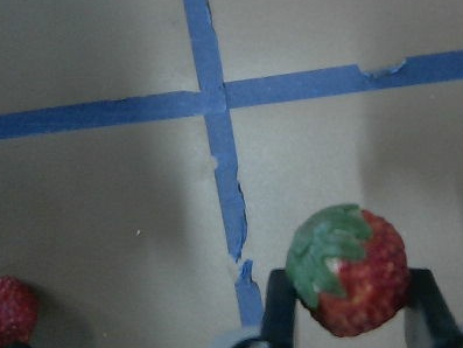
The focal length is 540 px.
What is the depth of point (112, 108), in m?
0.205
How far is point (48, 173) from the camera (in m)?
0.215
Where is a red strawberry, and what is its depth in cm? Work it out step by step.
Location: (348, 270)
Edges: (310, 219), (390, 316)
Size in pixels = sqrt((390 - 310)^2 + (316 - 219)^2) = 126 px
True size ≈ 3.2 cm
Distance = focal length * true size / size in pixels = 540 * 3.2 / 126 = 13.7 cm
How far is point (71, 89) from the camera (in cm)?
20.7
